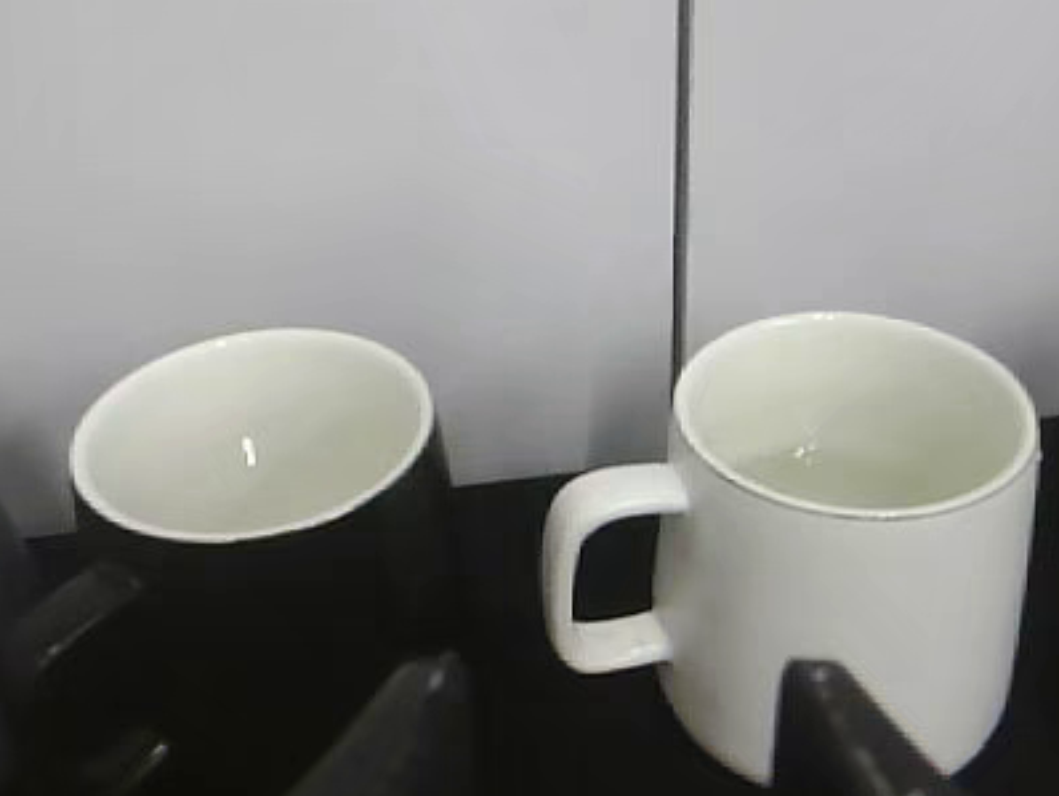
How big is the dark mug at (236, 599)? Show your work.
Actual size ~ 11.2 cm
Edge pixels: (212, 792), (270, 330)
Apparent size = sqrt((270 - 212)**2 + (792 - 330)**2) = 466 px
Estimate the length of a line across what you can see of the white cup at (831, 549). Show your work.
Actual size ~ 10.4 cm
Edge pixels: (549, 518), (1025, 571)
Apparent size = sqrt((1025 - 549)**2 + (571 - 518)**2) = 479 px
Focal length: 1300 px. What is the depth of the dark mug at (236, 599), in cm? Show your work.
Depth = focal length * actual size / apparent size = 1300 * 11.2 / 466 = 31.2 cm
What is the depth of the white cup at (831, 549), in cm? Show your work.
Depth = focal length * actual size / apparent size = 1300 * 10.4 / 479 = 28.2 cm
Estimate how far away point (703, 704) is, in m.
0.301
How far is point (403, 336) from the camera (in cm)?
37.8
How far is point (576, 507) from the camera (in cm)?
28.8
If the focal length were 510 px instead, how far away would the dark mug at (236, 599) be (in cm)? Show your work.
Depth = focal length * actual size / apparent size = 510 * 11.2 / 466 = 12.3 cm
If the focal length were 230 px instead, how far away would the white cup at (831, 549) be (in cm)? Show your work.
Depth = focal length * actual size / apparent size = 230 * 10.4 / 479 = 5.0 cm
